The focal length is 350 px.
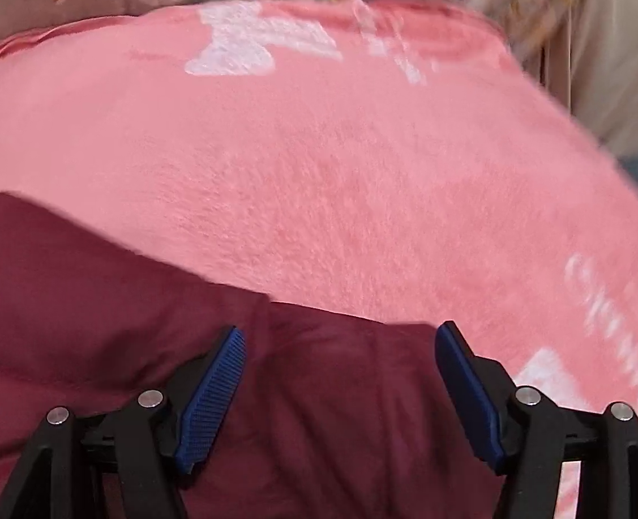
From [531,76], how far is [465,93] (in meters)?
0.446

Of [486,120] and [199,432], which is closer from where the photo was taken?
[199,432]

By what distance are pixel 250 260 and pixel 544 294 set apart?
0.684 ft

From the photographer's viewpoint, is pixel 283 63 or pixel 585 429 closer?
pixel 585 429

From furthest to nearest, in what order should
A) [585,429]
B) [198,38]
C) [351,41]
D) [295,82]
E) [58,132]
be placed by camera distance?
[351,41]
[198,38]
[295,82]
[58,132]
[585,429]

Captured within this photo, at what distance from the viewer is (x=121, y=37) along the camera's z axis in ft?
1.233

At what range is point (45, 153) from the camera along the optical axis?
24.7 centimetres

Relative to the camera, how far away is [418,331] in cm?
18.9

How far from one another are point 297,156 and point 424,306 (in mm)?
155

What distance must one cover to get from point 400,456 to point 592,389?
0.495 feet

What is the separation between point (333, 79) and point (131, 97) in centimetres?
23.4

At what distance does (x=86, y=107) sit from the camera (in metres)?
0.292

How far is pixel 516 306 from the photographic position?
0.208m

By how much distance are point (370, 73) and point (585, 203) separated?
1.010 ft

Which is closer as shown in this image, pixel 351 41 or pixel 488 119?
pixel 488 119

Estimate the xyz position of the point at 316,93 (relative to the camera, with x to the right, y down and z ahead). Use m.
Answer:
(-0.005, -0.175, 0.341)

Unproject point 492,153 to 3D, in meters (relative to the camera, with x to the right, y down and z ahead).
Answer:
(0.182, -0.109, 0.322)

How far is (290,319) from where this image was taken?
18.7 centimetres

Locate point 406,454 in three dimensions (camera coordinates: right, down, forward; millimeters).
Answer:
(41, 94, 145)

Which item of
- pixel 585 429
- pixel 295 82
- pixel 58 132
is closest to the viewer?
pixel 585 429

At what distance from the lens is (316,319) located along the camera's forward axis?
0.614 feet

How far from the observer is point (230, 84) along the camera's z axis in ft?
1.102

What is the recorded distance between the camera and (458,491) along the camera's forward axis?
135mm
